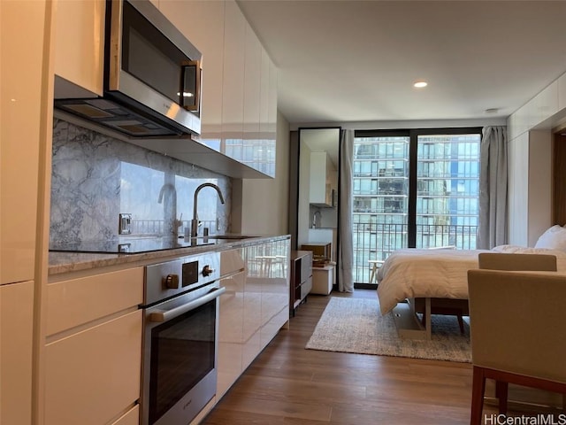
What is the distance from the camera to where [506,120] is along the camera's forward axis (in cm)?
555

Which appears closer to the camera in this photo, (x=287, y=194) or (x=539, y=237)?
(x=539, y=237)

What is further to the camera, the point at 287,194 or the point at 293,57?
the point at 287,194

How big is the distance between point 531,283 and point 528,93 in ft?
12.1

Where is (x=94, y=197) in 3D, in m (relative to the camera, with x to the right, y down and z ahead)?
(-0.91, -0.07, 1.92)

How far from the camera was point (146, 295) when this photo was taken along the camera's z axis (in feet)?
4.46

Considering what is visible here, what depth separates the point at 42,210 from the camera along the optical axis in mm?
850

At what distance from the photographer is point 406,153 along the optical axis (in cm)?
611

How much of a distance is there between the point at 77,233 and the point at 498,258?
2.37 m

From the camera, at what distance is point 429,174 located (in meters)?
6.02

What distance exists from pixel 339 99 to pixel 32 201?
175 inches

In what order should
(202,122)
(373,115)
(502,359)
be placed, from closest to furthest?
(502,359)
(202,122)
(373,115)

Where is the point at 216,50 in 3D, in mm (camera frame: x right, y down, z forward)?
(-396, -962, 2367)

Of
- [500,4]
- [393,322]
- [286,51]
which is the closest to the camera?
[500,4]

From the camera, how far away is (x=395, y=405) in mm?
2271

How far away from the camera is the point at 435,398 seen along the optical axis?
237 centimetres

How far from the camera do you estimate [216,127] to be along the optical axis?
2.43m

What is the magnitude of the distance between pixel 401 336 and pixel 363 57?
99.9 inches

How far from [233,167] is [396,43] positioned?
1.69m

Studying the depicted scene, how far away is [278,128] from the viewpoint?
5.51 m

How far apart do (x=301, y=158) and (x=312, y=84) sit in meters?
1.98

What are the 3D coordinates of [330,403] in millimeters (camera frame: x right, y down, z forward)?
(271, 1090, 2283)

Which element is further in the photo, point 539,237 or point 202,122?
point 539,237
